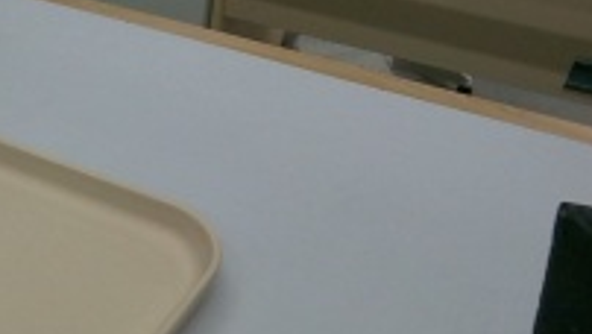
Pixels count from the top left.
Input: hey which is further back, the spot at (326, 153) or the spot at (505, 71)
Output: the spot at (505, 71)
Input: Please compare the spot at (294, 106) and the spot at (438, 24) and say which is nearer to the camera.
Output: the spot at (294, 106)
Input: Which is more close to camera, the spot at (514, 329) or the spot at (540, 42)?
Output: the spot at (514, 329)
Input: How far is the spot at (221, 62) from where the picture was taken? Measure in centimetres.
Output: 43.7 cm
Input: Q: distance between the spot at (505, 71) and the spot at (326, 153)? Measure in centimetres.
Output: 111.7 cm
Input: Not the pixel distance, the real one: how far is the spot at (221, 62) from the spot at (540, 42)? Measure in centimetres.
Output: 104.2 cm
